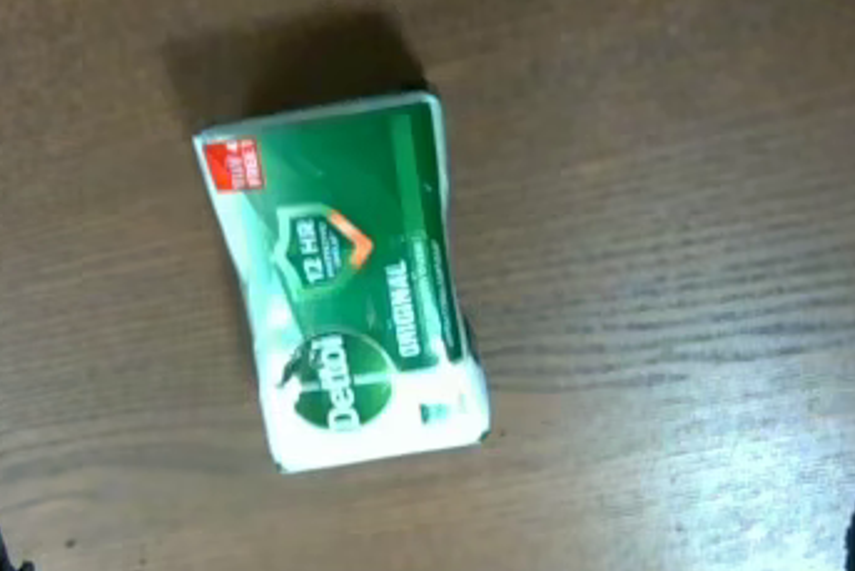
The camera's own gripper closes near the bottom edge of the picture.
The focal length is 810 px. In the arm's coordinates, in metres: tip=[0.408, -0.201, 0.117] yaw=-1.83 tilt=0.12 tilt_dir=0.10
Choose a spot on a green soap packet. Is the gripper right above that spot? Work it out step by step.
Green soap packet: at (327, 175)
Going straight down, the gripper lands at: (414, 287)
Gap right in the image ≈ -0.019 m
Gap up in the image ≈ 0.025 m
Image right, in the arm's axes = (cos(yaw), sin(yaw)) = (cos(-1.83), sin(-1.83)) = (-0.256, -0.967)
Image up, in the arm's axes = (-sin(yaw), cos(yaw)) = (0.967, -0.256)
Move = gap right · image right + gap up · image up = -0.019 · (-0.256, -0.967) + 0.025 · (0.967, -0.256) = (0.029, 0.012) m
Goal = tip + move = (0.408, -0.201) + (0.029, 0.012) = (0.437, -0.189) m
Length of the move = √(0.029² + 0.012²) = 0.031 m
Lined up (within 0.02 m)? 0.031 ≥ 0.02, so no
